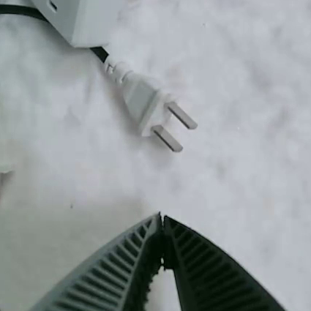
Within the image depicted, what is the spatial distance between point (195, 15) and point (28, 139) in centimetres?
8.9

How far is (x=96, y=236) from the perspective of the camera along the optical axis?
138 mm

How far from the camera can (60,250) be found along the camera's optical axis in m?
0.139

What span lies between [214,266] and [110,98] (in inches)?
3.27

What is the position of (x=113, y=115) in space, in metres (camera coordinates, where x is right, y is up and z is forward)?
(-0.018, 0.017, 0.142)

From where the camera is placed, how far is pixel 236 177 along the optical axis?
13.5cm

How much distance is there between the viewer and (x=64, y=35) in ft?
0.437

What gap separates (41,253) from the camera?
139 millimetres

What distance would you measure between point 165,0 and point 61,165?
0.278 ft

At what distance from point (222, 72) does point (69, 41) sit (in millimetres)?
63

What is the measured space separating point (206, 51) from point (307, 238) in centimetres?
8.7

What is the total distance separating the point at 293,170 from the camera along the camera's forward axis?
0.437ft

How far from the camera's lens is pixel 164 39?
0.144 metres

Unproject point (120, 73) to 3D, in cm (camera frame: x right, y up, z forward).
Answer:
(-1.5, 3.4, 14.1)

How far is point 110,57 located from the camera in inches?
5.63

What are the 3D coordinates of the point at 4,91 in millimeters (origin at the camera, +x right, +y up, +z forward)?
(-65, 27, 147)

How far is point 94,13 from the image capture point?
0.128 meters

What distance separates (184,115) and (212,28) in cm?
4.3
